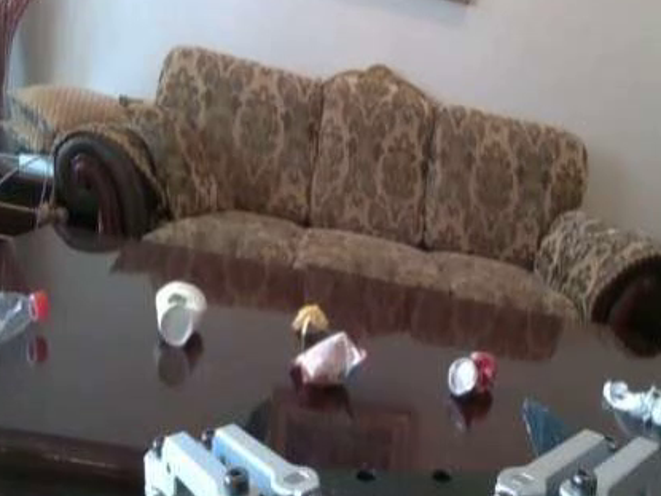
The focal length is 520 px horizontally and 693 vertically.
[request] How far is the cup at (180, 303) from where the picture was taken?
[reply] Approx. 0.893 m.
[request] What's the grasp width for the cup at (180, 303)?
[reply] Approx. 0.076 m.
